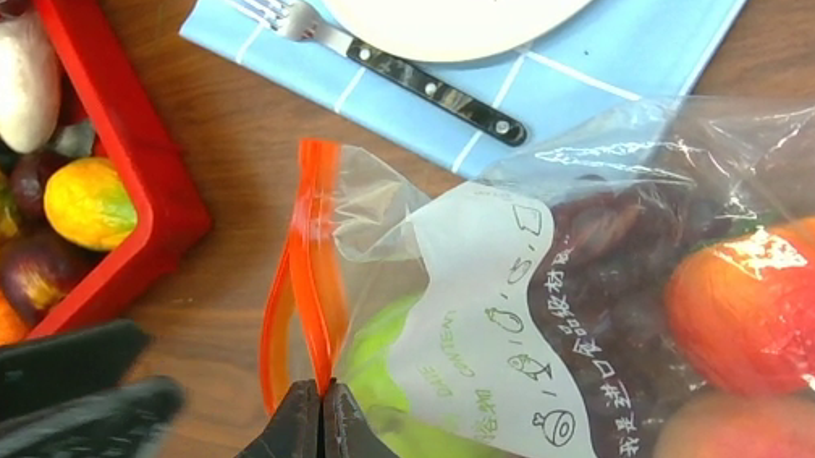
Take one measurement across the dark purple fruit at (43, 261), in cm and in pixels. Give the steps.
Real size ≈ 5.8 cm
Endpoints: (7, 299), (65, 240)
Apparent size = sqrt((65 - 7)^2 + (299 - 240)^2) = 83 px
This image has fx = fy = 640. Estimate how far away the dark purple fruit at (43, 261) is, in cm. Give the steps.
Distance from the camera = focal length * real size / apparent size = 640 * 5.8 / 83 = 44.7 cm
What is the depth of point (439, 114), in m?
0.352
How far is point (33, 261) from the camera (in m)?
0.438
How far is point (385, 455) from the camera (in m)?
0.101
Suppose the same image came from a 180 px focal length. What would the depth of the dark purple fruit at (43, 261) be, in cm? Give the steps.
Distance from the camera = focal length * real size / apparent size = 180 * 5.8 / 83 = 12.6 cm
